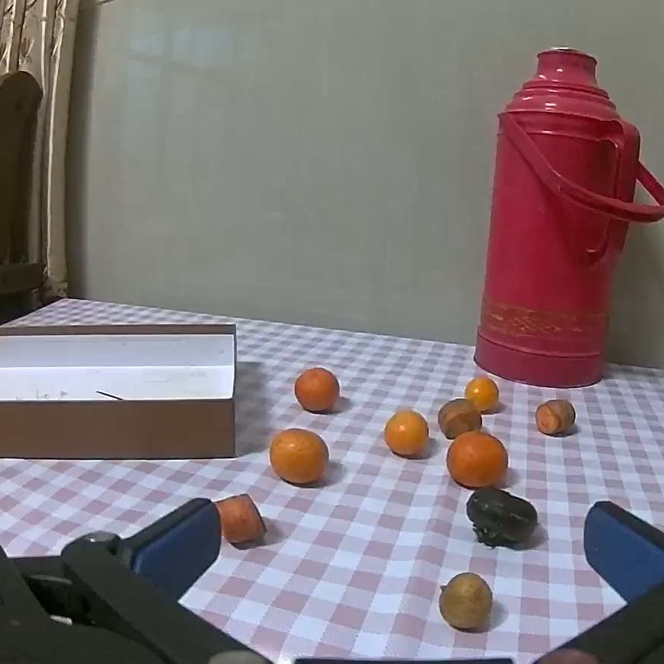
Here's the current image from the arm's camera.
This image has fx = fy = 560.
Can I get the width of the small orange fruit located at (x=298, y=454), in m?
0.039 m.
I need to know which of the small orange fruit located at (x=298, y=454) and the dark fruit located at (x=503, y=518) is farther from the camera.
The small orange fruit.
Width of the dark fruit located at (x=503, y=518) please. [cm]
4.2 cm.
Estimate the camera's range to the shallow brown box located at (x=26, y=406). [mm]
337 mm.
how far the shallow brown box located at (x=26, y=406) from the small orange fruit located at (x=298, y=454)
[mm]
205 mm.
